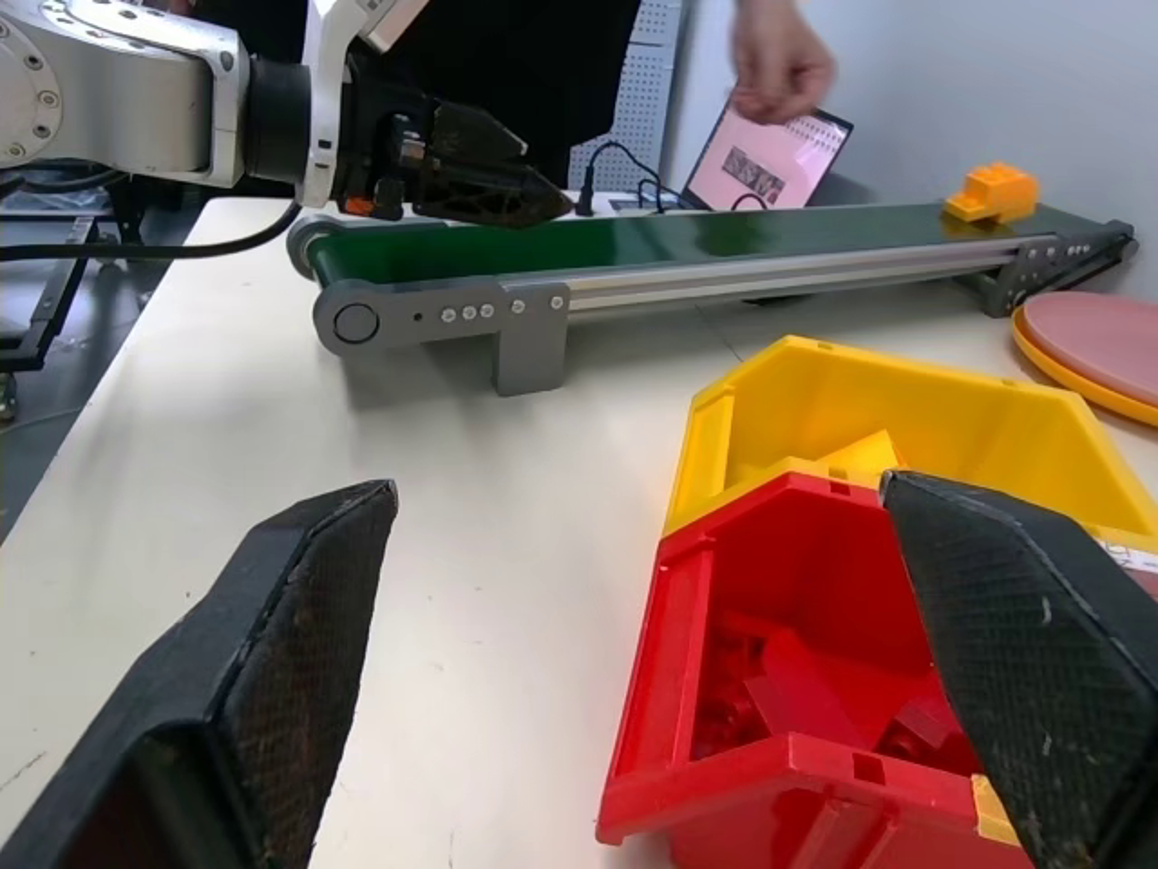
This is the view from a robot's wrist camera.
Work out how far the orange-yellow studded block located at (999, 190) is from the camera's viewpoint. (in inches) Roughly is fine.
roughly 23 in
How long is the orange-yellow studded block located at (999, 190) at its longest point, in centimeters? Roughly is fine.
roughly 7 cm
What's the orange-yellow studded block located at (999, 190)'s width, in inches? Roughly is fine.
roughly 2 in
